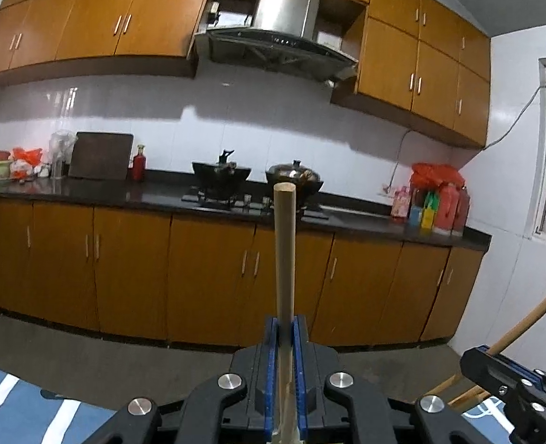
**Question:** How far is the surface at (x=144, y=247) from me, looking through this camera? Answer in metres. Return JSON.
**Answer:** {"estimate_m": 1.24}

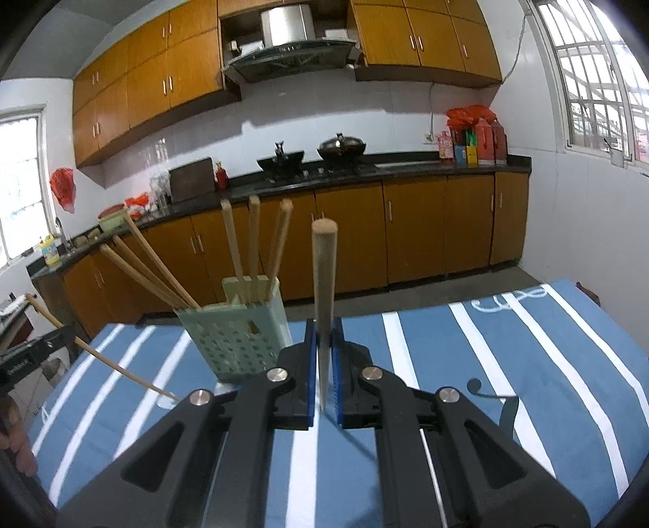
**Question:** How far is the surface at (x=198, y=332) from me, looking through this camera? Answer in metres. Return JSON.
**Answer:** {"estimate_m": 0.28}

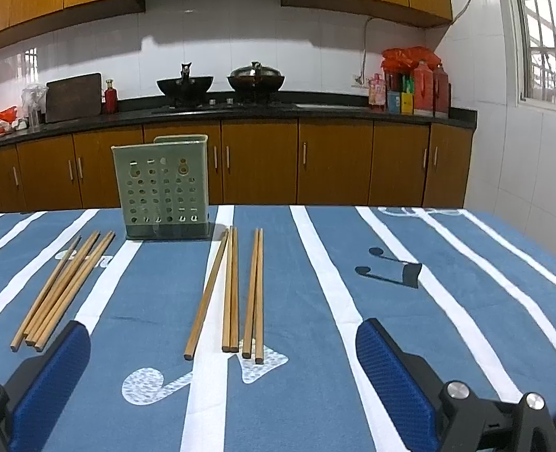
**Question:** How far is the surface at (x=345, y=194) from me, looking through this camera? Answer in metres. Return JSON.
**Answer:** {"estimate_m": 1.74}

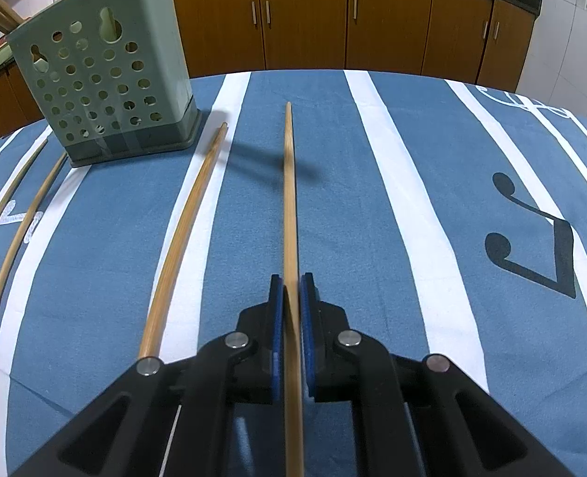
**Question:** How far is the surface at (x=495, y=176) from me, looking through this camera? Answer in metres. Return JSON.
**Answer:** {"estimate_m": 0.18}

